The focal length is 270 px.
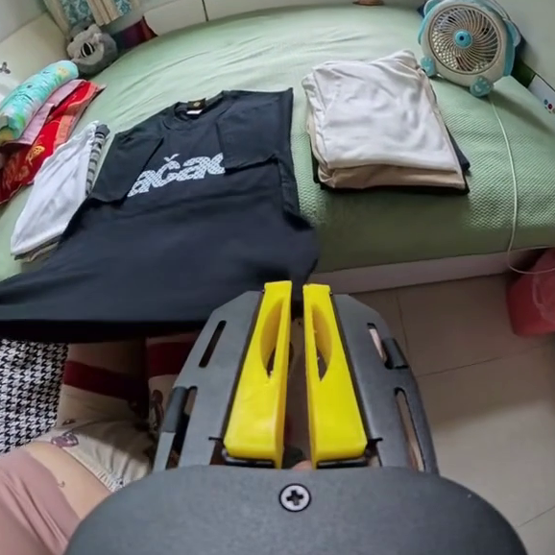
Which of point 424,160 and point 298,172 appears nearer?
point 424,160

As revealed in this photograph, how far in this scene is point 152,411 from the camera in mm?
370

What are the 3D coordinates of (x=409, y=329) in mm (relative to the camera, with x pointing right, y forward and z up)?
(430, 795, -168)

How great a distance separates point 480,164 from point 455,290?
521mm

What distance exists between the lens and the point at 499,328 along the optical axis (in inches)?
28.52

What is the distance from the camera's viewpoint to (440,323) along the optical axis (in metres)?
0.781

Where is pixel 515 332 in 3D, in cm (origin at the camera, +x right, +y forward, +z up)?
(84.2, 70.3, -18.6)

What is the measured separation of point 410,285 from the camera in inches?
33.53

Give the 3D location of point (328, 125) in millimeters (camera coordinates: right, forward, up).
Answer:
(83, 418, 264)

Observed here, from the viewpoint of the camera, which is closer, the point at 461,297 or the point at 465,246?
the point at 465,246

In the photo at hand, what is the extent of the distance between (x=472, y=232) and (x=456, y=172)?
128mm

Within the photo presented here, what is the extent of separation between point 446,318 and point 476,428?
1.279ft

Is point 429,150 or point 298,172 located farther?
point 298,172

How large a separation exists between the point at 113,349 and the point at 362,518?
1.662 feet

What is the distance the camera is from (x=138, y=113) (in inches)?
28.70

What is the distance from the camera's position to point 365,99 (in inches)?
16.63

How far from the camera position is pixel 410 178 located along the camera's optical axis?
1.259 feet

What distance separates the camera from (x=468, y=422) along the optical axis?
2.080ft

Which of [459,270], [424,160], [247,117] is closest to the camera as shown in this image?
[424,160]

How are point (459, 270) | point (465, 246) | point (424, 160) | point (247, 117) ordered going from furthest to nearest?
point (459, 270), point (247, 117), point (465, 246), point (424, 160)

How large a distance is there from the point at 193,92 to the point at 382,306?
919mm

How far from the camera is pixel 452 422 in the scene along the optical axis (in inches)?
25.44

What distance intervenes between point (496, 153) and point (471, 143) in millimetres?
63
